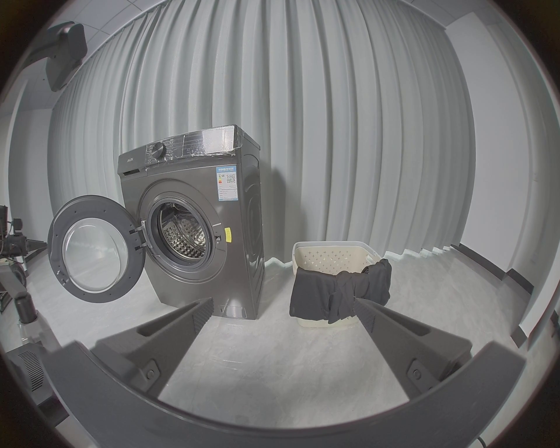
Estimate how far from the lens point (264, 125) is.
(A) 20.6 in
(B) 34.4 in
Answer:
(B)
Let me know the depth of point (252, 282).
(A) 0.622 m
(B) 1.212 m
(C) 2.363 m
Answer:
(A)
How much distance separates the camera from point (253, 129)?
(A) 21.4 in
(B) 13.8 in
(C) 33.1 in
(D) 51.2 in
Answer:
(C)
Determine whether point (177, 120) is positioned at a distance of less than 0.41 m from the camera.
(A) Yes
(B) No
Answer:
(B)
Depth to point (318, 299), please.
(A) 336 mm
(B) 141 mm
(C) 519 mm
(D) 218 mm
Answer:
(C)
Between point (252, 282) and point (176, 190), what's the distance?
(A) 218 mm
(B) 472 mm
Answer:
(B)
